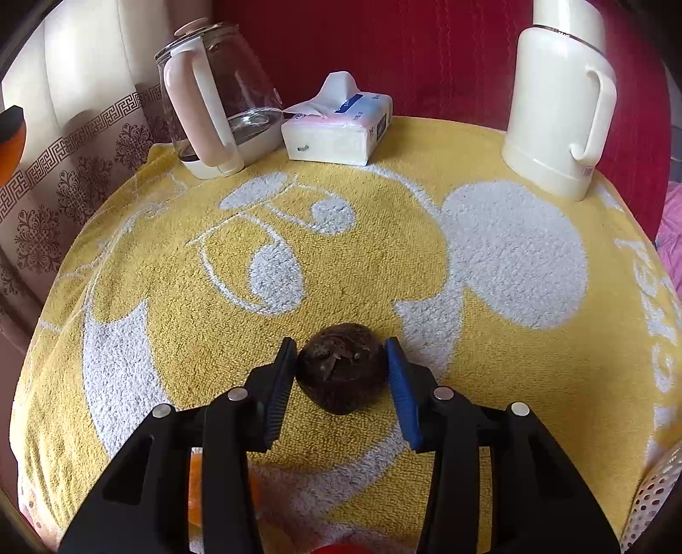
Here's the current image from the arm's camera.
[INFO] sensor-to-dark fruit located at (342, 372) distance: 10 centimetres
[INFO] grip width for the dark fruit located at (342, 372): 4 centimetres
